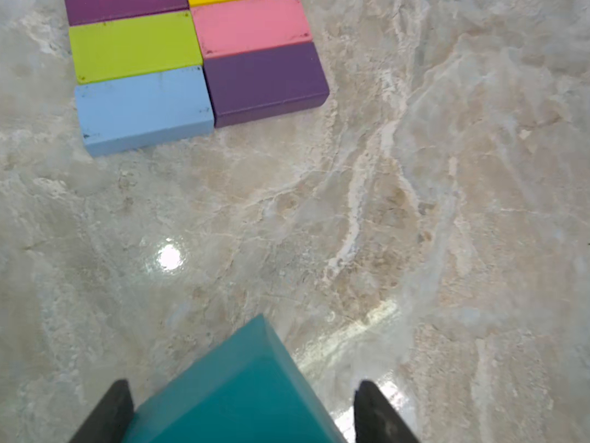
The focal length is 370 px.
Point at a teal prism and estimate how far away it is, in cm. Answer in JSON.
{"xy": [237, 436], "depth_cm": 7.1}
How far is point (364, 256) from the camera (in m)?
0.183
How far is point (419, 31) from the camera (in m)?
0.226
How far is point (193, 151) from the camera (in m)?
0.186
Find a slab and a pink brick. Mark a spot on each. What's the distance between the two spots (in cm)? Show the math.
Slab: at (139, 111), depth ≈ 17.2 cm
Pink brick: at (237, 26), depth ≈ 19.1 cm
Difference in the image plane ≈ 6.4 cm
Depth difference = 19.1 - 17.2 = 1.9 cm
Distance = sqrt(difference in the image plane^2 + depth difference^2) = sqrt(6.4^2 + 1.9^2) = 6.7 cm
